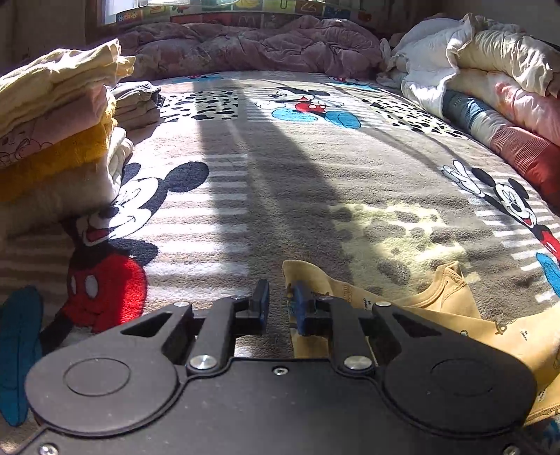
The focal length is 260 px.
Checking pixel [210, 323] against pixel [287, 293], the one with less depth is pixel [210, 323].
The z-distance from the camera to pixel [305, 4] is 1070mm.
Ranking pixel [370, 21] and pixel [132, 85] by depth, the farther comes out as pixel [370, 21].
